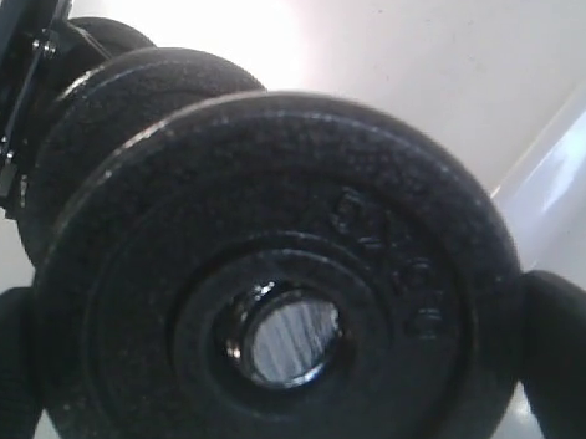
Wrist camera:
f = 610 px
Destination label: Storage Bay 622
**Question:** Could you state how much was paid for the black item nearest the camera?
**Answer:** The price cannot be determined from the photograph.

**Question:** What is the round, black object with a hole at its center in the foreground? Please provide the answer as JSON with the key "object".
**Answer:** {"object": "weight plate"}

**Question:** Please report the distance between the lens and the spot at pixel x=315, y=18. I need it in meters. Tell me briefly.
**Answer:** About 0.321 m.

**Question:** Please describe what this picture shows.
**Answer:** The picture shows a close view of black, round weight plates against a pale surface, with dark gripper parts visible at the left and right edges.

**Question:** Could you work out the distance between the spot at pixel x=106, y=204 and the plate at pixel x=163, y=310? I need it in meters. Tell me briefly.
**Answer:** Best guess: 0.018 m.

**Question:** Estimate depth: the plate at pixel x=163, y=310. I need it in meters. Tell me briefly.
**Answer:** The camera is 0.092 m from the plate at pixel x=163, y=310.

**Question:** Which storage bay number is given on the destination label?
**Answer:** The destination label gives storage bay number 622.

**Question:** please estimate depth for the spot at pixel x=469, y=244
I need it in meters. Tell me briefly.
**Answer:** Roughly 0.094 m.

